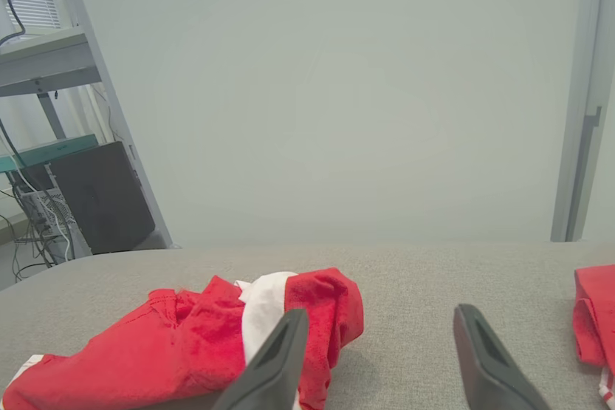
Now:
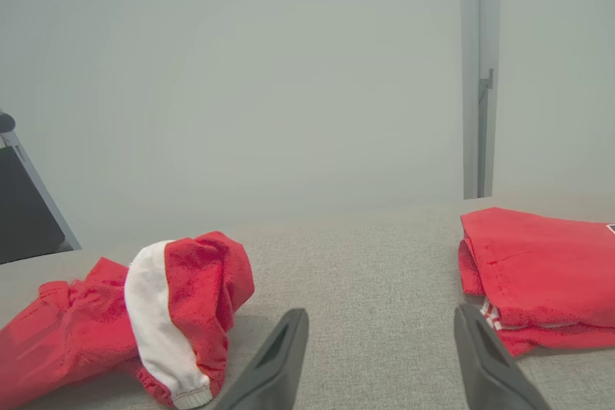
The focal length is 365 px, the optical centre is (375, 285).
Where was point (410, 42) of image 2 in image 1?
[515, 74]
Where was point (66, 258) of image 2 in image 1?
[167, 258]
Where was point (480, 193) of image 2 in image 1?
[568, 236]
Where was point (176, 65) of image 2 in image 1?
[282, 84]
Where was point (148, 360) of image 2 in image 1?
hidden
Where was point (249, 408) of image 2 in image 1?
on the gripper
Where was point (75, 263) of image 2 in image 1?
[176, 264]
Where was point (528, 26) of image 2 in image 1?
out of view
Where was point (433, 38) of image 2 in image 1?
[540, 71]
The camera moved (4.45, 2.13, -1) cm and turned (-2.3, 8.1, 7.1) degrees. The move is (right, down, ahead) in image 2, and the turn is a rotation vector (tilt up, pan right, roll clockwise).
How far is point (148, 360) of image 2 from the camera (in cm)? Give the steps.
Same point in image 1: hidden, so can't triangulate
Estimated depth: about 22.1 cm
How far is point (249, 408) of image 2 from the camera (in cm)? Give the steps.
Same point in image 1: it moves with the camera, so can't triangulate
Estimated depth: about 7.3 cm
